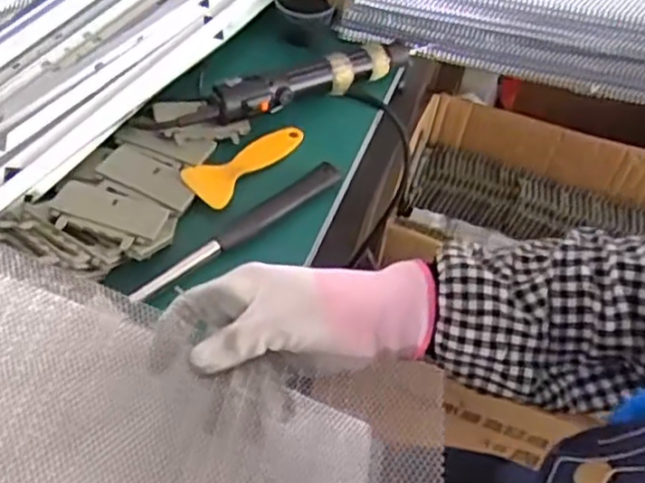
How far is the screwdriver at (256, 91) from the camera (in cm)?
67.3
